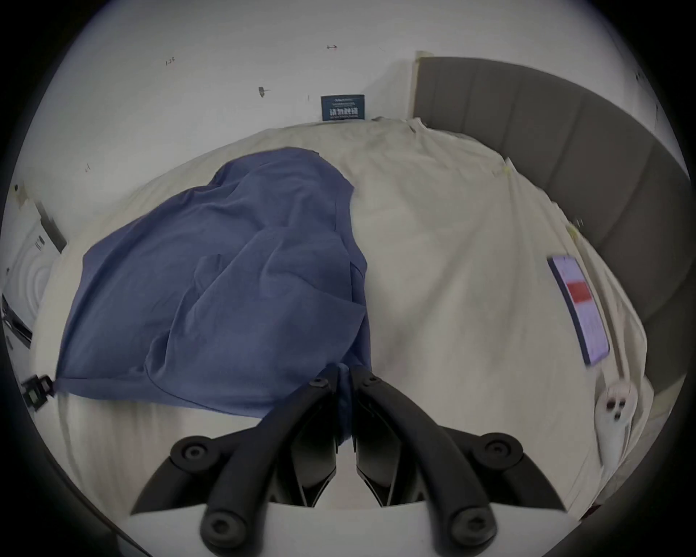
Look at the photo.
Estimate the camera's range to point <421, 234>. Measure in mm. about 216 mm
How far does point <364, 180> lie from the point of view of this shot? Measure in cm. about 29 cm
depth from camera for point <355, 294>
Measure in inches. about 6 in
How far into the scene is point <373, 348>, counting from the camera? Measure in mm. about 151 mm
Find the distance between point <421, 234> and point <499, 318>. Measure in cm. about 12 cm
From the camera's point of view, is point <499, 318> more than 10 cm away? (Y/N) Y
